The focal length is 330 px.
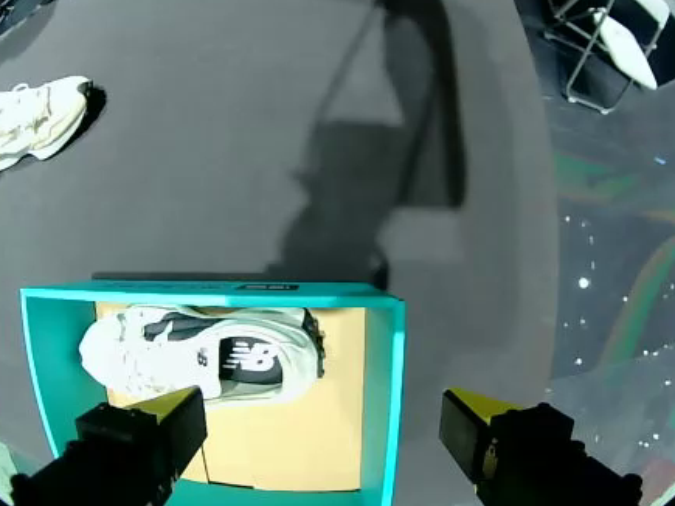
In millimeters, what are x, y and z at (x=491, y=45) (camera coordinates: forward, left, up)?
(398, -237, 328)

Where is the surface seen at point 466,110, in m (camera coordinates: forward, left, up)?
(0.392, -0.173, 0.194)

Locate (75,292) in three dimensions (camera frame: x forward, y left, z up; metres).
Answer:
(0.220, 0.231, -0.030)

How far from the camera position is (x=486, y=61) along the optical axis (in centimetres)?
39.6

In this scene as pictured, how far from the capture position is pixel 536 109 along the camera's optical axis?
1.315 ft

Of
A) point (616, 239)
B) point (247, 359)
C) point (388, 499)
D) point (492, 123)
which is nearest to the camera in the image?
point (388, 499)

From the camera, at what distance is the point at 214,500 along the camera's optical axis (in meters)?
0.315

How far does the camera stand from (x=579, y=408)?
117.8 cm

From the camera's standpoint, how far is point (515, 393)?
0.389 meters

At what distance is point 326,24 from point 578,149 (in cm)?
144.4

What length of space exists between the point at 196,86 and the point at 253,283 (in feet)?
0.898

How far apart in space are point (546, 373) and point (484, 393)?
0.373 ft

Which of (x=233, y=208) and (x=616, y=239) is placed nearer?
(x=233, y=208)

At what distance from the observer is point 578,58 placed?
1.243 metres

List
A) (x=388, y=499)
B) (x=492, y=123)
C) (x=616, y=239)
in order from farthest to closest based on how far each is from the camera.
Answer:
(x=616, y=239)
(x=492, y=123)
(x=388, y=499)

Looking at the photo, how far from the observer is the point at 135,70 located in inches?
14.26

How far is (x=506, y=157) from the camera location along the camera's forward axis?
39.4 cm

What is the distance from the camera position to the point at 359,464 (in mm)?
364

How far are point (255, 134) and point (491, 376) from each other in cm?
43.5

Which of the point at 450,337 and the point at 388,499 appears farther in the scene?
the point at 450,337

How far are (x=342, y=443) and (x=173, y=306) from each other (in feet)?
0.859

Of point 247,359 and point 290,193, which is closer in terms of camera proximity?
point 247,359

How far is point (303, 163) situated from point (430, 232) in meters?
0.171
